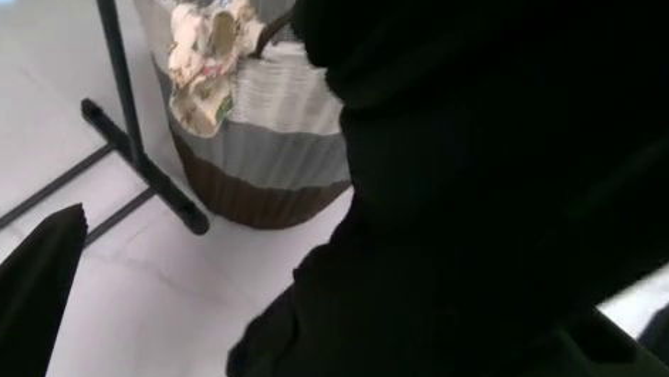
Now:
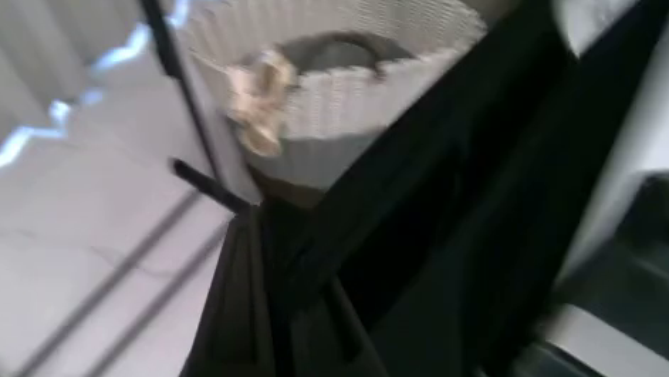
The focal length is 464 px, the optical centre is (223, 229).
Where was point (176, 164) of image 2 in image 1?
[93, 109]
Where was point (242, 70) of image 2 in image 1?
[192, 13]
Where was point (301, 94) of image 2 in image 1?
[260, 67]
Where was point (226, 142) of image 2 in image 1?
[152, 97]
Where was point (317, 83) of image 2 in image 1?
[284, 57]
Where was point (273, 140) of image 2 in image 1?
[210, 116]
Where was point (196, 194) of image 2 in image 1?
[107, 149]
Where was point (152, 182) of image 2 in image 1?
[55, 125]
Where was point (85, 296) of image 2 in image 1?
out of view
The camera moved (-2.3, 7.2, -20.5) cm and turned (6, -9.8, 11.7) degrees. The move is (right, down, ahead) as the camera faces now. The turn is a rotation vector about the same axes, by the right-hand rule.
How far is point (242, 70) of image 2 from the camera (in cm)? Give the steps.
Match in image 1: (192, 13)
Lens distortion: small
Without the rotation = (192, 13) rotated by (-6, 9.8, -11.7) degrees = (234, 72)
Disparity in x = 234 - 242 = -8 px, too small to triangulate
Estimated depth ≈ 76.8 cm
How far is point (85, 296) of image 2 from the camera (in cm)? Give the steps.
Match in image 1: out of view, so can't triangulate
Estimated depth ≈ 114.5 cm
